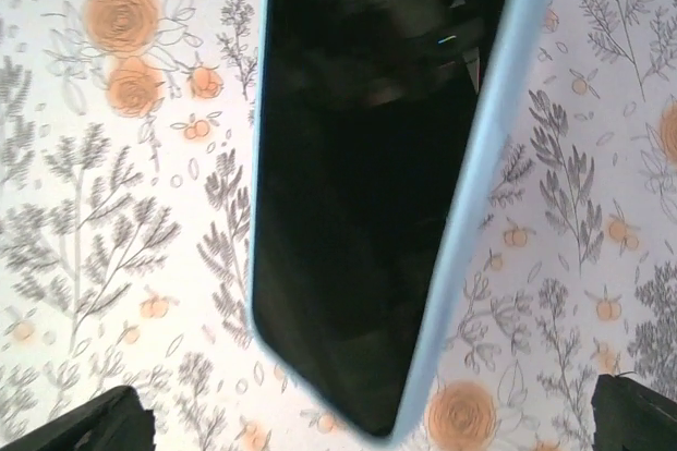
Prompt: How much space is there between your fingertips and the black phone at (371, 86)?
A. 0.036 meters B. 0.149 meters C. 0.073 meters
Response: C

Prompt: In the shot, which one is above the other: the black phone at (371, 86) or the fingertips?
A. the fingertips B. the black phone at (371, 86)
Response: B

